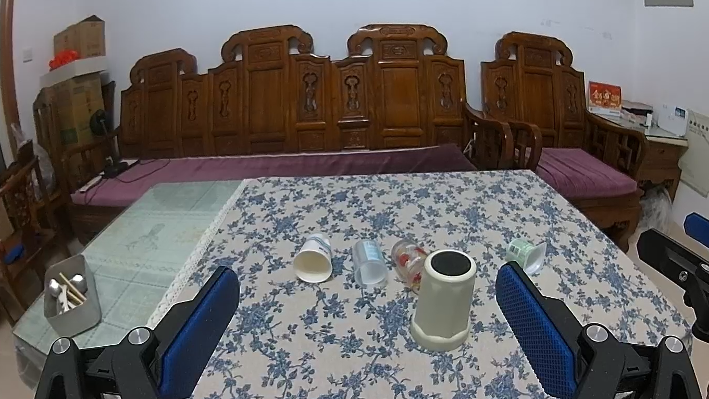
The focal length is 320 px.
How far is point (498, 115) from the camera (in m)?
1.641
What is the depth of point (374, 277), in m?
0.550
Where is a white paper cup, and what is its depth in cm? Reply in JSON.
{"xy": [312, 263], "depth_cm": 55.2}
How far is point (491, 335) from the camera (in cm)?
42.5
